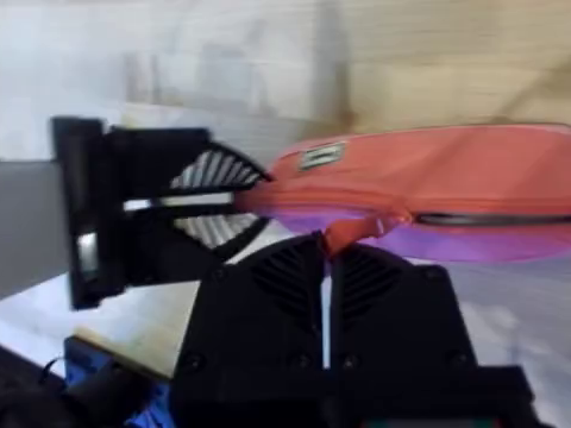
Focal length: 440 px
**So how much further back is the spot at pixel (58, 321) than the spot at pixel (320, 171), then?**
Roughly 29.6 centimeters.

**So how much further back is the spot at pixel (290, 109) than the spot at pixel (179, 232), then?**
Roughly 8.8 centimeters.

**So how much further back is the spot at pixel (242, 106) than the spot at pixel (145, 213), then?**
Roughly 12.1 centimeters.

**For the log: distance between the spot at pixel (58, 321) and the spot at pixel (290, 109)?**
Around 42.0 centimeters, point to point.

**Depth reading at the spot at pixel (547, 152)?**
Roughly 20.6 centimeters from the viewpoint.

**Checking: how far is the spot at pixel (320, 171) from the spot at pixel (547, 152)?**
They're about 12.6 centimeters apart.

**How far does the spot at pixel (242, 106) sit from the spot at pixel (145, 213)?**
Around 15.7 centimeters.

